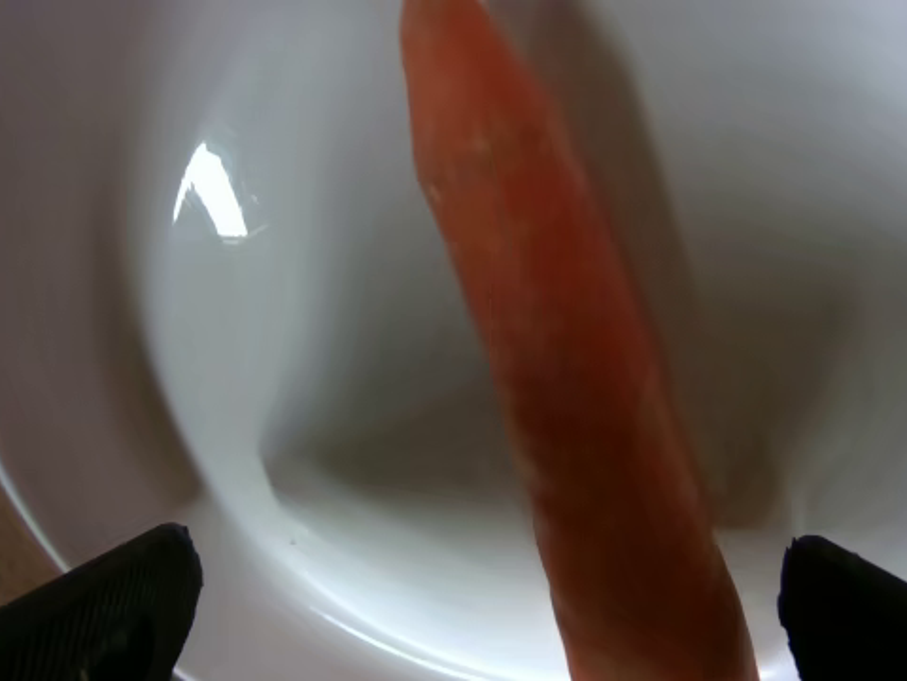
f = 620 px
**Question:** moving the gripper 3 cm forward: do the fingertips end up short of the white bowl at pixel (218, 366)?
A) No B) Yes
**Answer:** A) No

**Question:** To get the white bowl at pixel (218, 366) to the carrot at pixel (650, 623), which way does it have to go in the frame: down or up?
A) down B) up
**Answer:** A) down

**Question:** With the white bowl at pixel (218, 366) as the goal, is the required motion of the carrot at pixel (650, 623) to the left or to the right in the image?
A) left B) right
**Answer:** A) left

